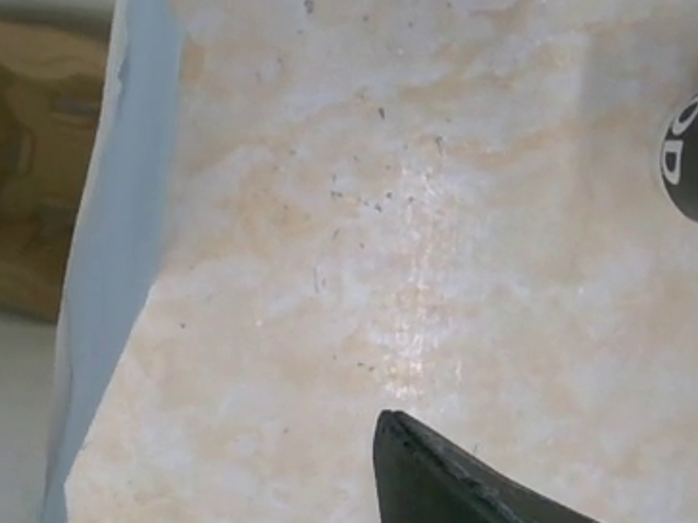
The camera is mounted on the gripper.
Q1. The surface at 256,50 to the surface at 485,187, how far?
A1. 121 millimetres

Q2. Estimate depth: the surface at 347,466.
A2. 411 millimetres

Q3. Compute the depth of the surface at 285,193 in camera coordinates.
A3. 384 millimetres

Q4. Can you tell how far the surface at 152,475 is from the camera?
A4. 396 millimetres

